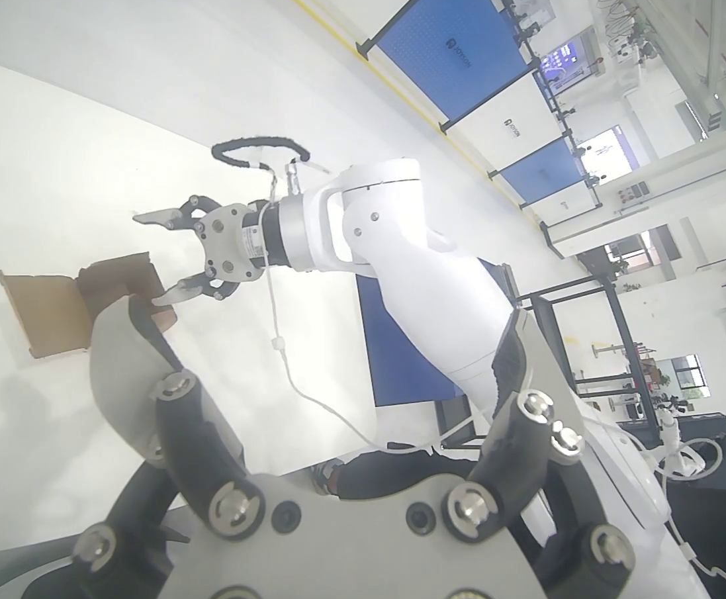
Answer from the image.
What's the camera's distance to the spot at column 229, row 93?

~162.8 centimetres

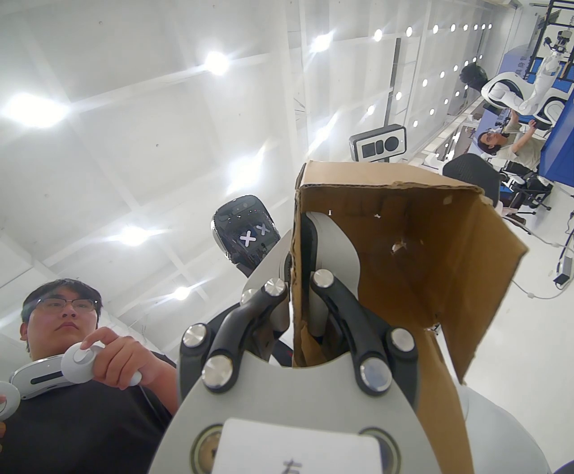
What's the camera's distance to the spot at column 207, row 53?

~294.5 centimetres

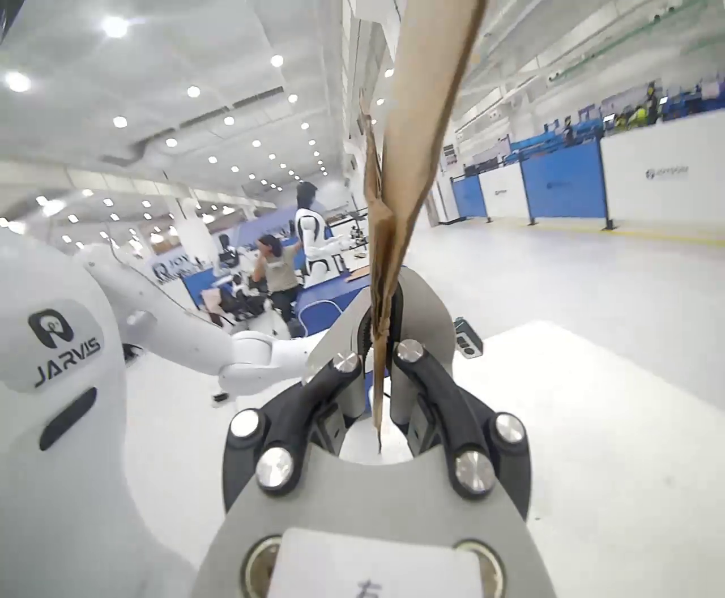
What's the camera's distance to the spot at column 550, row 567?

~32.4 centimetres

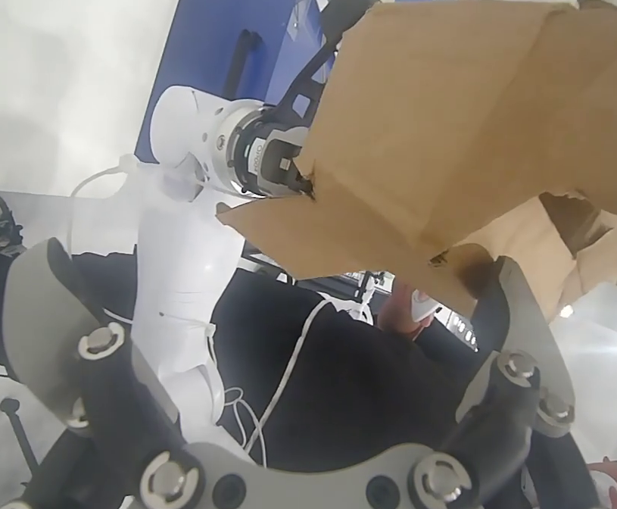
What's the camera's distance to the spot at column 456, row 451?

~6.9 centimetres

